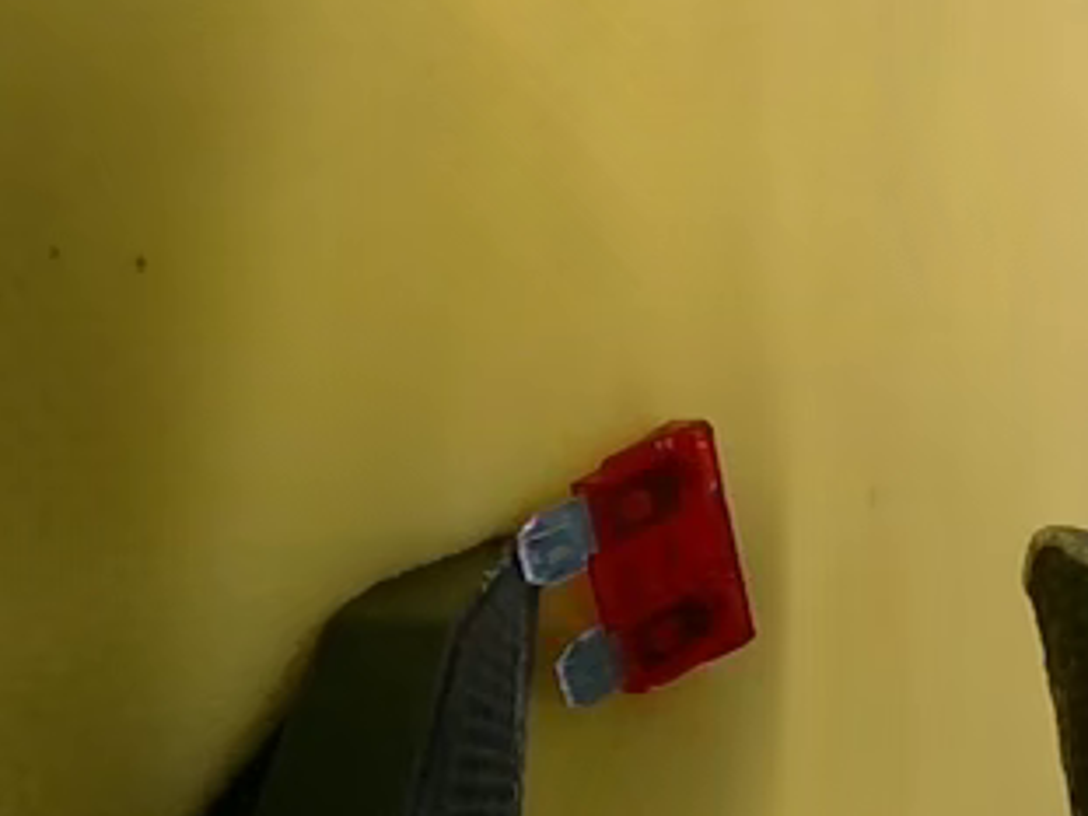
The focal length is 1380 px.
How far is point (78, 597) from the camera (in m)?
0.067
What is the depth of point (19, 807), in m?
0.063
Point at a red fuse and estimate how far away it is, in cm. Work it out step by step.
Position in the image: (645, 523)
Edges: (605, 464), (674, 677)
Span in the image = sqrt((674 - 605)^2 + (677 - 464)^2) = 224 px
True span ≈ 1.6 cm
Distance = focal length * true span / span in the image = 1380 * 1.6 / 224 = 9.9 cm
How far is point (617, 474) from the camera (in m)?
0.098
